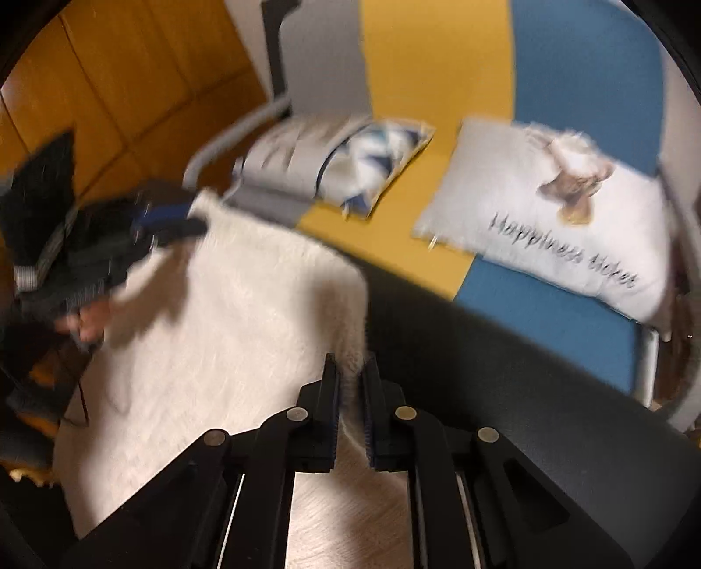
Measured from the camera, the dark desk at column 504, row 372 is 158 mm away.
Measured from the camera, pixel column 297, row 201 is 615 mm away.
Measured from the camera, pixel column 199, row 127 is 973 mm away.
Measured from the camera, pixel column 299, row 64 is 634 mm away.
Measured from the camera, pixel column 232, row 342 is 211 mm away.
